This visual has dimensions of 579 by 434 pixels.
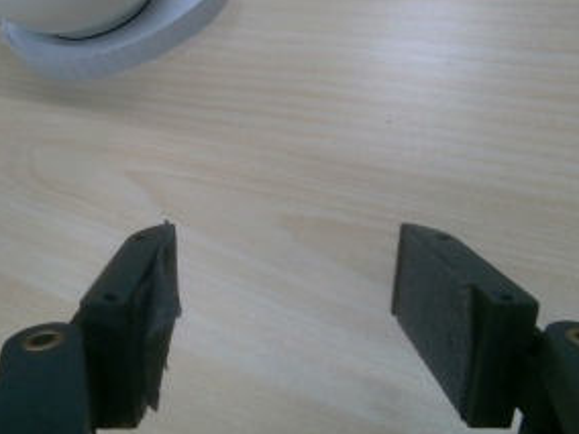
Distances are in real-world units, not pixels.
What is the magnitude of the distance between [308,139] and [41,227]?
5.41 inches

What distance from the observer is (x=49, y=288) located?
18.8cm

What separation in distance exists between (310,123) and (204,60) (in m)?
0.086

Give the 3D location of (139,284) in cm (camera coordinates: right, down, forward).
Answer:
(-2.6, 1.2, 7.4)

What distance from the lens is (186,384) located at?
156mm

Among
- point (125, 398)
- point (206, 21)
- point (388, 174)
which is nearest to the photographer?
point (125, 398)

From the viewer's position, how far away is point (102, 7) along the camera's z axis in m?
0.238

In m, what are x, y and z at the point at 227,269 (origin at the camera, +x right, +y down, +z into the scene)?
(-0.026, 0.022, 0.180)

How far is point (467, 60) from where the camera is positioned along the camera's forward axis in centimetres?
22.3

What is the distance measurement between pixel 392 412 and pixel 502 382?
74 millimetres

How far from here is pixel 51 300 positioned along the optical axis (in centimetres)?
18.4

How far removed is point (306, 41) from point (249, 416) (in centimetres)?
19.6

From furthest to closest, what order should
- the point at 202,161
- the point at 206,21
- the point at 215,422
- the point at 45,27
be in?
the point at 206,21 → the point at 45,27 → the point at 202,161 → the point at 215,422

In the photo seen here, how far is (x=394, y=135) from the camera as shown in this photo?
8.05 inches

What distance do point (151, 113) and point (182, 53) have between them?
0.162ft

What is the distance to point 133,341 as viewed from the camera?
0.068 meters

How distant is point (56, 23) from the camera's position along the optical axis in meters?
0.238

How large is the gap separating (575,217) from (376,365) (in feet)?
0.299

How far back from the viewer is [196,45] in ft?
0.873

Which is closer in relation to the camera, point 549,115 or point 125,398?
point 125,398

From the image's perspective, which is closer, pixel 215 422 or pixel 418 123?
pixel 215 422

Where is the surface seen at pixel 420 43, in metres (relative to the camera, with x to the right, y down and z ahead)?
(0.066, -0.088, 0.235)

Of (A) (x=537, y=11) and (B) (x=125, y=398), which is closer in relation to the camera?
(B) (x=125, y=398)
